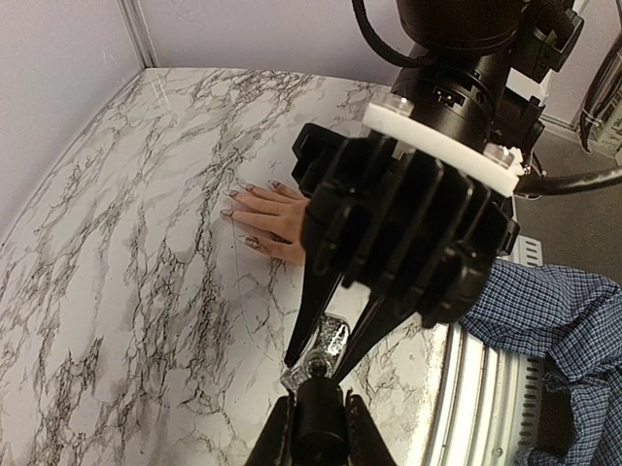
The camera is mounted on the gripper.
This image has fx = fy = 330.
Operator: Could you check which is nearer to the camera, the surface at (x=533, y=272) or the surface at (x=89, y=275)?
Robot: surface at (x=533, y=272)
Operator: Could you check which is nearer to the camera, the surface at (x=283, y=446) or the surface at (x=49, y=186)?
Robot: surface at (x=283, y=446)
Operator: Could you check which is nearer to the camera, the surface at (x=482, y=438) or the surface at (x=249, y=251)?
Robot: surface at (x=482, y=438)
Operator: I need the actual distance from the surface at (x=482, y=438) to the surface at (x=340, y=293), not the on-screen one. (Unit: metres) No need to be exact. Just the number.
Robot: 0.22
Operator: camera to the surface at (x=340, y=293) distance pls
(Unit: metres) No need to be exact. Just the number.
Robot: 0.35
